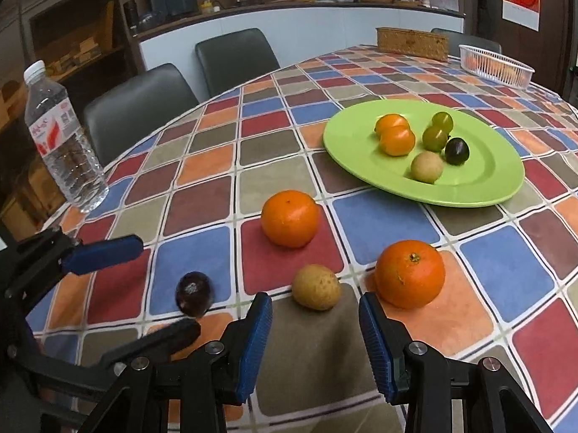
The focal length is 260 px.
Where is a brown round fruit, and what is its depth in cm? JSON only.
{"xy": [317, 289], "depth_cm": 13.3}
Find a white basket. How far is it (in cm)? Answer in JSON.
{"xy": [490, 65], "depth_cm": 48.4}
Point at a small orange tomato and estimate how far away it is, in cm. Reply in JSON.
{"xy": [396, 141], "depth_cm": 22.2}
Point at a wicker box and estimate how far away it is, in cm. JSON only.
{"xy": [391, 40], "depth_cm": 68.7}
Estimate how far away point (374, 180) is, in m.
0.19
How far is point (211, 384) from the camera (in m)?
0.06
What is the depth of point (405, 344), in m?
0.08
